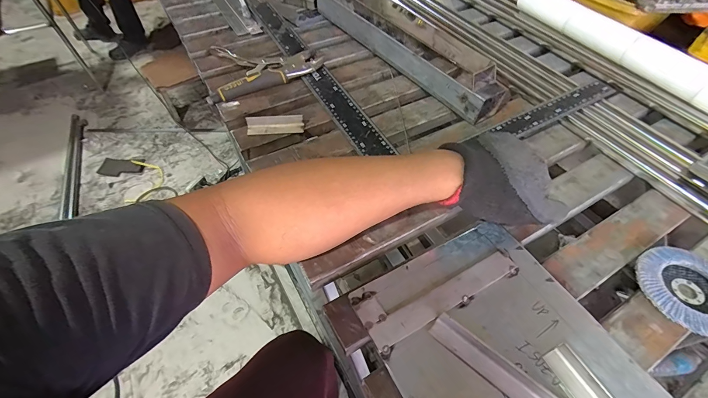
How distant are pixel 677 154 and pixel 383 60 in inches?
18.02

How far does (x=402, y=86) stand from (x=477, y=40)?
177 millimetres

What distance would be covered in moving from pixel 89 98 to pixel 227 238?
2095mm

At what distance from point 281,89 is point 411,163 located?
1.027ft

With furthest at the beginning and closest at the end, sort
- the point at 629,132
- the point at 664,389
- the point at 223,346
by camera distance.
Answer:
the point at 223,346
the point at 629,132
the point at 664,389

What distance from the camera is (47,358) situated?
7.67 inches

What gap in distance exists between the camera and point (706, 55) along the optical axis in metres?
0.497

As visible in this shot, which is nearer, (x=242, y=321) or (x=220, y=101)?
(x=220, y=101)

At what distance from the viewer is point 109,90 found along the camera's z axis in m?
1.892

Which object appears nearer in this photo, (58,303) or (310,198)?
(58,303)

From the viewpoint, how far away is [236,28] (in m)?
0.656

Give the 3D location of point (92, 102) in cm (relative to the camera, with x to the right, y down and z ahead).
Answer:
(-144.6, -53.5, 179.4)

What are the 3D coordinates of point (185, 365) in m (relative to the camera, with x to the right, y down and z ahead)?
(-0.548, 0.542, 1.056)

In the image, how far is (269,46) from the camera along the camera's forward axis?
622 mm

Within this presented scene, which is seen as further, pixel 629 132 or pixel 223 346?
pixel 223 346

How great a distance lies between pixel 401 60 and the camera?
56.0 centimetres

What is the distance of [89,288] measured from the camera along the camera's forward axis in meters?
0.222

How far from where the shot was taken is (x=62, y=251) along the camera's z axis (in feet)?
0.733

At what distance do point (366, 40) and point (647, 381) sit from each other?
60.4 cm

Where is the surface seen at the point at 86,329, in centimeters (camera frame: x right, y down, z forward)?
(-17.3, 8.4, 21.0)

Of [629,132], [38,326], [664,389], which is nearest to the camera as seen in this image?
[38,326]

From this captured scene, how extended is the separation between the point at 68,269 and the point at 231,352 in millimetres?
1008

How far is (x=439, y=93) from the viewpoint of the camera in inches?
20.45
